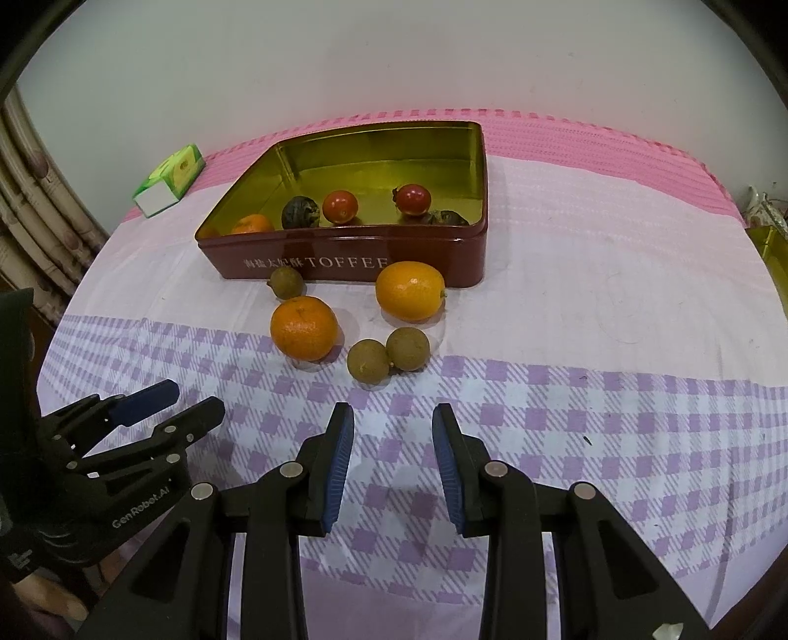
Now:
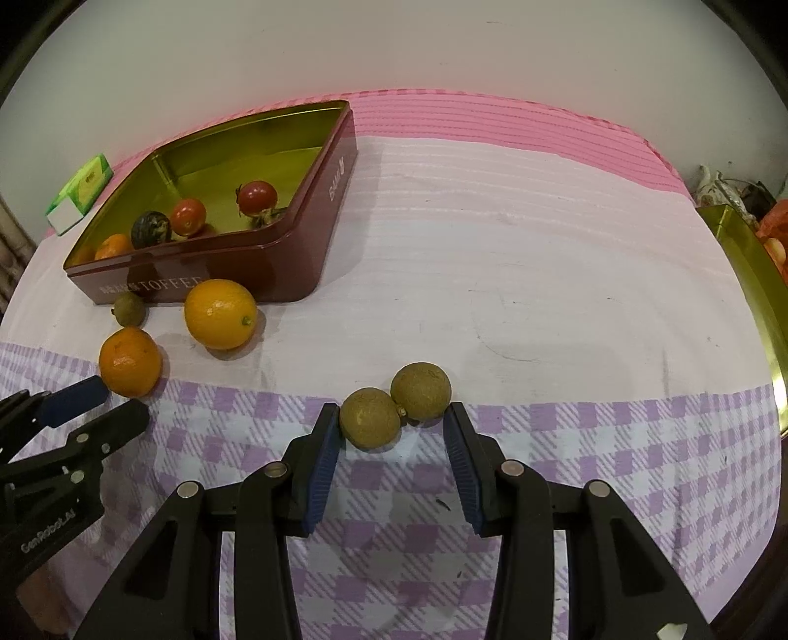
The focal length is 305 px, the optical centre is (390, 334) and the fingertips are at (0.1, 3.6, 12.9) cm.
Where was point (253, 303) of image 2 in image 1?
[443, 284]
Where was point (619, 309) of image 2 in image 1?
[686, 312]
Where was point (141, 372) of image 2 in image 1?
[325, 337]
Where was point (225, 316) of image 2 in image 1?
[421, 291]
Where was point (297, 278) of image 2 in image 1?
[471, 269]
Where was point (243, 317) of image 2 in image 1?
[440, 293]
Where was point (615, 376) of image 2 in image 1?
[685, 359]
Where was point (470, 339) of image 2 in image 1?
[594, 327]
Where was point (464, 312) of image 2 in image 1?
[588, 307]
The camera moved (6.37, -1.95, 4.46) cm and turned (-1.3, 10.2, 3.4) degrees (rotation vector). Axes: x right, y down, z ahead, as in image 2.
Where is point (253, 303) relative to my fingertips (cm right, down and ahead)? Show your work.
Match in image 1: (443, 284)
Lens distortion: too large to triangulate
Depth ≈ 13.6 cm
Right of the camera ≈ -6.6 cm
Down from the camera ≈ -1.5 cm
Offset = (right, down, depth) − fingertips = (-6.6, -1.5, 13.6) − (0.1, 3.6, 12.9) = (-6.7, -5.1, 0.7) cm
Between the fingers? no
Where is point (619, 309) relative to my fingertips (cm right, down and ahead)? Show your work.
Match in image 1: (686, 312)
Lens distortion: too large to triangulate
Depth ≈ 14.6 cm
Right of the camera ≈ 13.9 cm
Down from the camera ≈ -1.5 cm
Offset = (right, down, depth) − fingertips = (13.9, -1.5, 14.6) − (0.1, 3.6, 12.9) = (13.8, -5.1, 1.7) cm
Between the fingers? no
